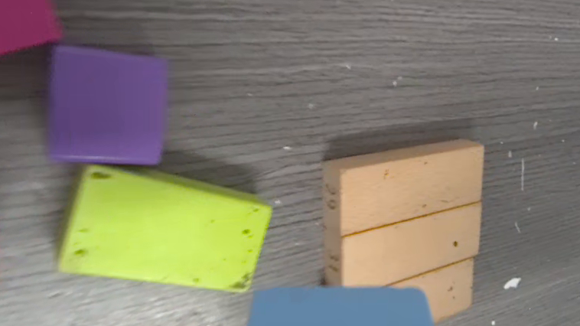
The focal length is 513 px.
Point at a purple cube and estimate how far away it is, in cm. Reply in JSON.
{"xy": [106, 104], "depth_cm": 14.2}
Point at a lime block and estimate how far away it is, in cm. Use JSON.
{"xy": [164, 228], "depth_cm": 15.8}
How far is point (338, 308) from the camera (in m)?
0.081
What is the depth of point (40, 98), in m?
0.147
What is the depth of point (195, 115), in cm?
17.2
